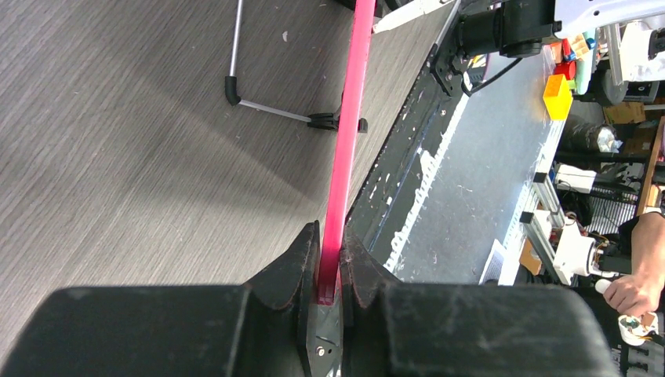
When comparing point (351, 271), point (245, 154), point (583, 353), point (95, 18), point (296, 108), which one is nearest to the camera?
point (583, 353)

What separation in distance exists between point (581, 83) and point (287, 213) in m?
0.952

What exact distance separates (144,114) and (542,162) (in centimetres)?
91.8

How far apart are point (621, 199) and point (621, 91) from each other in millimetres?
1549

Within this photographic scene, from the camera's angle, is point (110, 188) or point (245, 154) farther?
point (245, 154)

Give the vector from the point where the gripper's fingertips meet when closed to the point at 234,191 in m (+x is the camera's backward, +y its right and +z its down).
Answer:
(-0.180, -0.092, -0.017)

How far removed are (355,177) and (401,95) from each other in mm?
141

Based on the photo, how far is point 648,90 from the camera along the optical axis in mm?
1803

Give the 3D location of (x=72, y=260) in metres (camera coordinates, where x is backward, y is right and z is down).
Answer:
(-0.250, -0.194, 0.052)

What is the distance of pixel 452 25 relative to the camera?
53.0 centimetres

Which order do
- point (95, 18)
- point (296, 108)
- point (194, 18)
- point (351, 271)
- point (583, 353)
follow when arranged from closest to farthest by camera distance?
point (583, 353) < point (351, 271) < point (95, 18) < point (194, 18) < point (296, 108)

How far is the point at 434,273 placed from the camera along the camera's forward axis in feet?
1.912

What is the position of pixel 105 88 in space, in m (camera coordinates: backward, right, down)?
(-0.252, -0.170, -0.077)

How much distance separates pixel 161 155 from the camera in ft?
0.926

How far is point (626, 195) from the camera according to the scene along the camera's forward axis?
98.32 inches

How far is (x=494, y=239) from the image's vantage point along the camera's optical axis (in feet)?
2.401

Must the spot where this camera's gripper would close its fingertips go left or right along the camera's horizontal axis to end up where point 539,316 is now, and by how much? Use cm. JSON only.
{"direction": "right", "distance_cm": 2.2}

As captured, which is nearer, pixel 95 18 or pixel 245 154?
pixel 95 18

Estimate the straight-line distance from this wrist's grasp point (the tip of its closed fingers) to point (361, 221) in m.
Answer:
0.305

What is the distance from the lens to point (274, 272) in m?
0.089

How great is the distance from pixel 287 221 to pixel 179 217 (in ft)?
0.377

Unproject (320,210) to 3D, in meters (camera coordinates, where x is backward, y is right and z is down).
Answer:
(-0.402, -0.014, 0.024)

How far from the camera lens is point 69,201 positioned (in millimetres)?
245

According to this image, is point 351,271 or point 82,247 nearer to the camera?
point 351,271

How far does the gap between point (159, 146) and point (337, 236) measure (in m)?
0.225

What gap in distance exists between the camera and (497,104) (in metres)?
0.670

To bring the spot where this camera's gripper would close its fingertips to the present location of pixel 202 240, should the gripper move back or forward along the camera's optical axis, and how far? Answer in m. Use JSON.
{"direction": "forward", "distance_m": 0.165}
